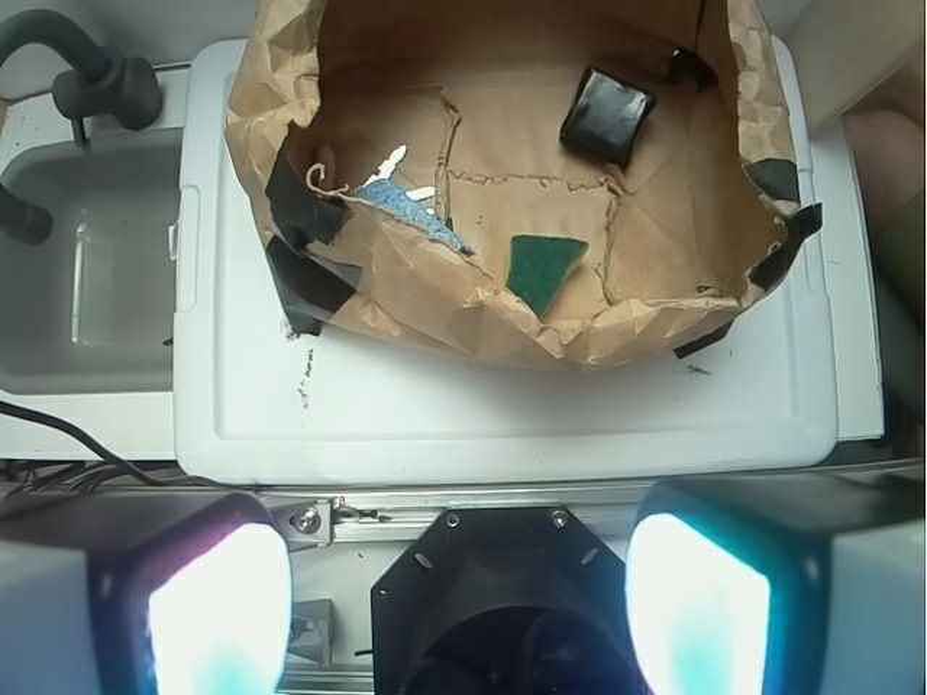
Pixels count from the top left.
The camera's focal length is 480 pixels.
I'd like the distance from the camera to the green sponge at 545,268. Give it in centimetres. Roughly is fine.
around 27 centimetres
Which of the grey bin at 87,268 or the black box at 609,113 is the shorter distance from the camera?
the black box
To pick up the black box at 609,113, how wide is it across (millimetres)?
around 42 millimetres
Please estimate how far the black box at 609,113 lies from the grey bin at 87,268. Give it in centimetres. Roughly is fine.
around 36 centimetres
